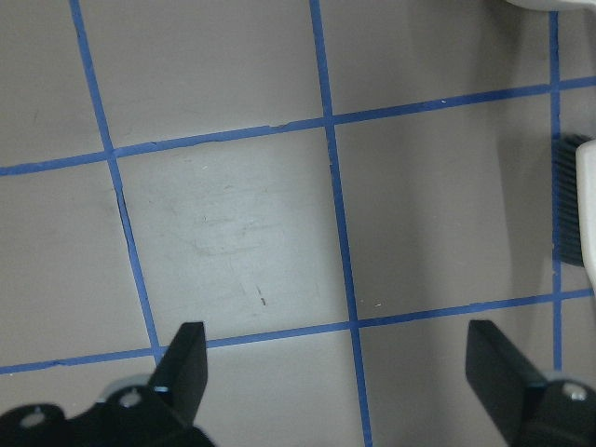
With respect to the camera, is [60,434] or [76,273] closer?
[60,434]

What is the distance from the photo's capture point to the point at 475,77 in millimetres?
454

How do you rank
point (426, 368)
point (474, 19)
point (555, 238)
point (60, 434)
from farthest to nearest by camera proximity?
point (426, 368) > point (555, 238) > point (474, 19) > point (60, 434)

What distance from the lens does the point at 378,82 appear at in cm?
45.5

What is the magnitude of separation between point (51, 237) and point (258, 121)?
0.880 ft

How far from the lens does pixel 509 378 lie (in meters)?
0.112

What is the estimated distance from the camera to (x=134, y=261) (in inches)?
19.55

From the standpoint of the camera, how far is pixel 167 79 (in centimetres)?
45.4

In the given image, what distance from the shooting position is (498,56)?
0.450 meters

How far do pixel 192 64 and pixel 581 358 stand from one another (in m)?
0.563

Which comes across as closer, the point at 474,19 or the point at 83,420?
the point at 83,420

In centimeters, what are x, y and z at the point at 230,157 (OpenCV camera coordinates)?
(-8.1, -7.0, 47.2)

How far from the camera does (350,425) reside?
0.545m

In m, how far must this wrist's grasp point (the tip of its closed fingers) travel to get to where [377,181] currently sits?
0.336

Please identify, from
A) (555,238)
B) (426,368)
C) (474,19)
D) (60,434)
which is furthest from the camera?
(426,368)

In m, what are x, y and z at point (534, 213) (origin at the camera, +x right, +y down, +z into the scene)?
(0.255, -0.010, 0.486)

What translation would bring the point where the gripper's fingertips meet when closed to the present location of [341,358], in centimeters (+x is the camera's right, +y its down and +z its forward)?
(3.2, 12.5, 36.5)

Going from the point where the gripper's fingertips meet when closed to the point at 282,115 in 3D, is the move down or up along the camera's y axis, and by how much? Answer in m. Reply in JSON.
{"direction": "up", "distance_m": 0.152}

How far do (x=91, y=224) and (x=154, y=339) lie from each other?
0.499 feet

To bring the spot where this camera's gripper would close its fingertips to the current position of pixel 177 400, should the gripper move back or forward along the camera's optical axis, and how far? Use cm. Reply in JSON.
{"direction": "back", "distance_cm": 4.7}

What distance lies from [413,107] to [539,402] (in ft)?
1.318

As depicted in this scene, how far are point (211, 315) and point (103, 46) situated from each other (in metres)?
0.313

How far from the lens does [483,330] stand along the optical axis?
133mm

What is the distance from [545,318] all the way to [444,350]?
0.124m

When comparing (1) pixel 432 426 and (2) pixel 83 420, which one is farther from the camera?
(1) pixel 432 426

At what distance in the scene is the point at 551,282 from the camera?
504 mm

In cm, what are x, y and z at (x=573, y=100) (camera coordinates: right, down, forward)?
(28.3, -13.0, 45.9)
